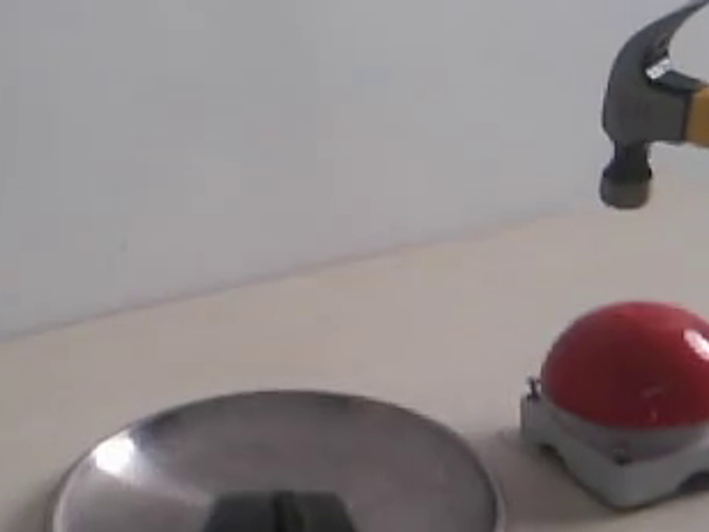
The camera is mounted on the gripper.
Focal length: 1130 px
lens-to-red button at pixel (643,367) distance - 530mm
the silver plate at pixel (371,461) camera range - 560mm
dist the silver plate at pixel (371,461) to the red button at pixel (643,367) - 136mm
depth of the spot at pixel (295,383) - 651mm
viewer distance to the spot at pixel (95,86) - 693mm
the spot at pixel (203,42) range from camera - 718mm
